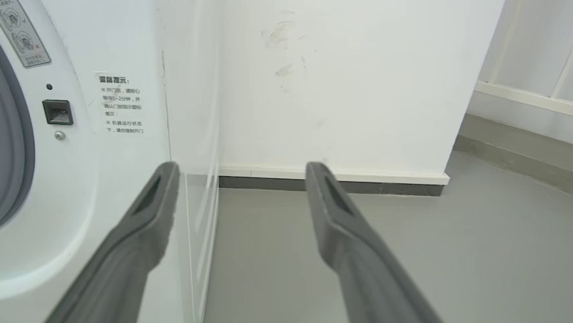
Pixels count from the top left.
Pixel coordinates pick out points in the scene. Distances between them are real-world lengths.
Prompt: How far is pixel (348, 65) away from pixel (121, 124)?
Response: Estimated: 69.9 cm.

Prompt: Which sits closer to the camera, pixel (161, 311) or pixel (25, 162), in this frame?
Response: Should be pixel (25, 162).

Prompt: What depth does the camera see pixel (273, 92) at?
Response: It's 86.1 cm away.

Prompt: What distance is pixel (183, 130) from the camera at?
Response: Maybe 31.7 cm.

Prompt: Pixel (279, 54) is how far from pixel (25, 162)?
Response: About 64.9 cm apart.

